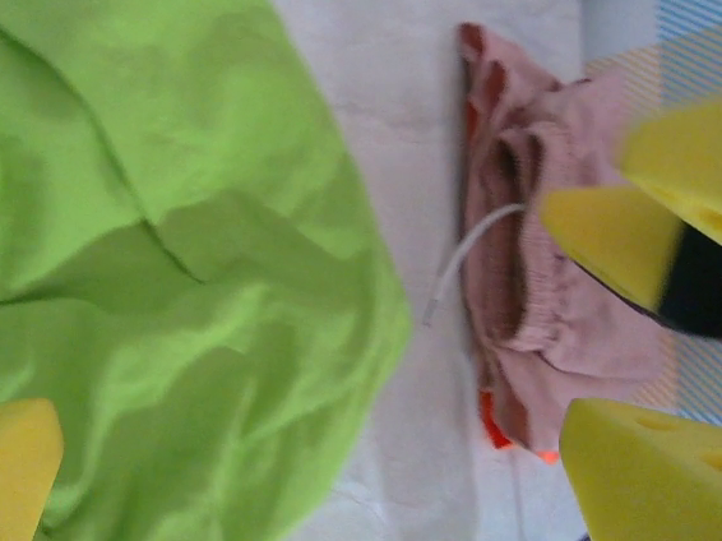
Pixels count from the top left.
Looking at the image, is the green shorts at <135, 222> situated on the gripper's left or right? left
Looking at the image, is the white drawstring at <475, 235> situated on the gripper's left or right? right
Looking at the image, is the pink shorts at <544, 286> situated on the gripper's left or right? right
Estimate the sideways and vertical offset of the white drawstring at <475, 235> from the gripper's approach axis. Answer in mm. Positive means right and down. [125, 90]
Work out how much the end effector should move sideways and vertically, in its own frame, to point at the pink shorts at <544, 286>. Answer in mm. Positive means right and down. [169, 115]
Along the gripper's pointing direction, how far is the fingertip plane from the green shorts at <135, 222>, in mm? 91
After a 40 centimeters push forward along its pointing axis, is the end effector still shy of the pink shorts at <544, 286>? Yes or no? No
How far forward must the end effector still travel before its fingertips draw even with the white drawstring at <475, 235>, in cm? 26.6
